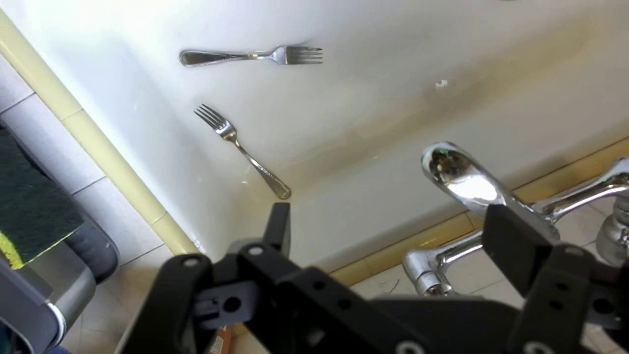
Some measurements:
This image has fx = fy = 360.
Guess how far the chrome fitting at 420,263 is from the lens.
around 33.3 cm
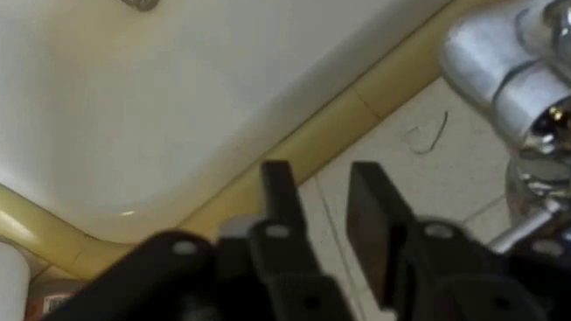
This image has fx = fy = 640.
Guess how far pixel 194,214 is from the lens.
around 42.5 cm
